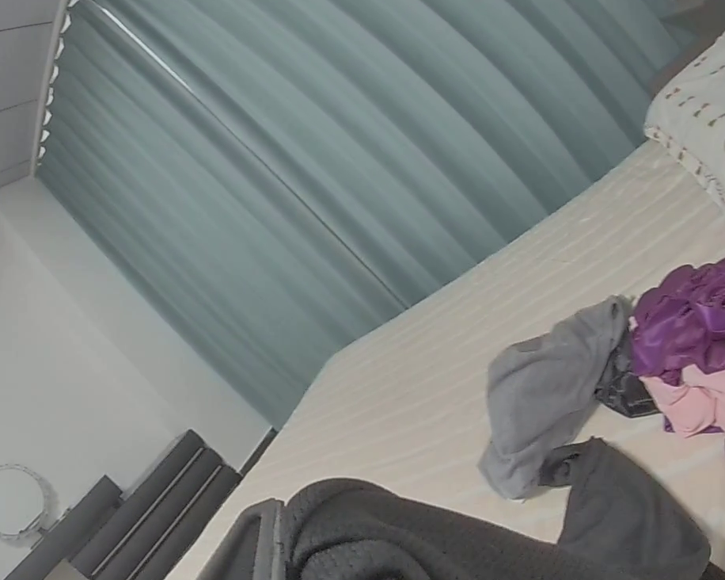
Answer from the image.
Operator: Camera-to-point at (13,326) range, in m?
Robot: 2.34
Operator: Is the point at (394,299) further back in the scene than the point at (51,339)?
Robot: no
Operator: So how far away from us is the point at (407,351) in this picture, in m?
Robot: 1.26
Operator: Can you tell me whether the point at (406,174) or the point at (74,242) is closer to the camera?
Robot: point at (406,174)
